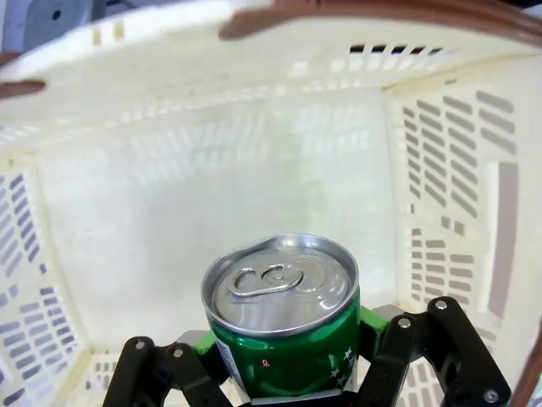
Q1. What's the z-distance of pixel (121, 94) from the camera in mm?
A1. 135 mm

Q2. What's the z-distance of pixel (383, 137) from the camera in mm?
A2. 282 mm

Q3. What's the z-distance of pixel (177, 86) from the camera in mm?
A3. 152 mm

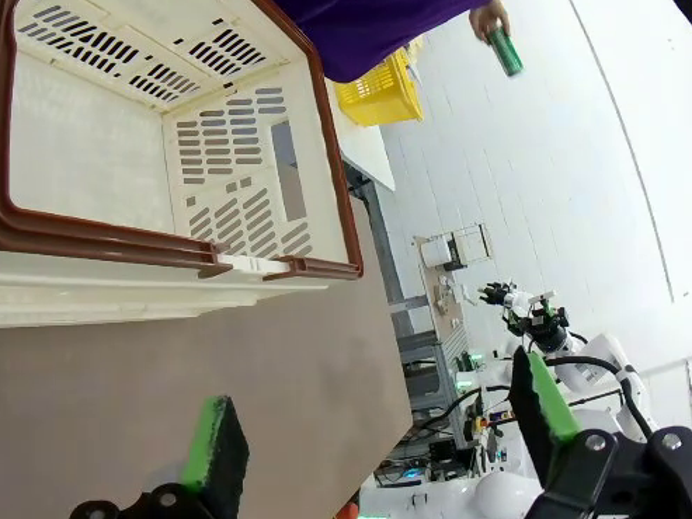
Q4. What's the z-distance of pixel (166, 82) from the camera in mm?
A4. 503 mm

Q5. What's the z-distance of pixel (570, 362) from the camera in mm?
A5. 1187 mm

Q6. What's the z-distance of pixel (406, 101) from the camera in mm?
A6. 1450 mm

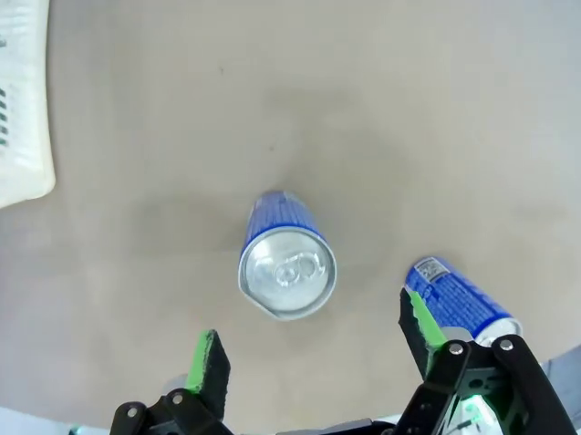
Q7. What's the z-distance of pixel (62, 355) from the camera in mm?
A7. 323 mm

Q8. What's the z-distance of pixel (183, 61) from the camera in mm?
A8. 259 mm

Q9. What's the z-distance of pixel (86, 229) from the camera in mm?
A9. 289 mm

